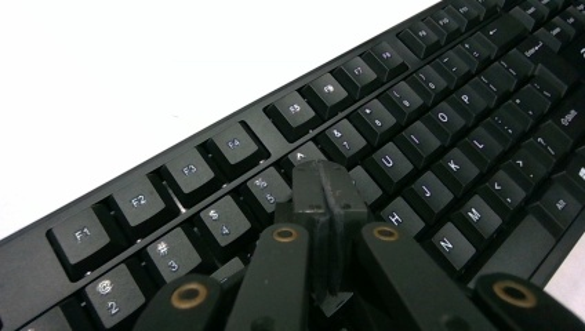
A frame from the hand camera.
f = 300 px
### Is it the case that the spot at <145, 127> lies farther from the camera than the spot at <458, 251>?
Yes

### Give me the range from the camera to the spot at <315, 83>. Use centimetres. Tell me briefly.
The depth is 13 cm.

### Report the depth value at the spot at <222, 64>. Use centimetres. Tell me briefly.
Looks like 16 cm.

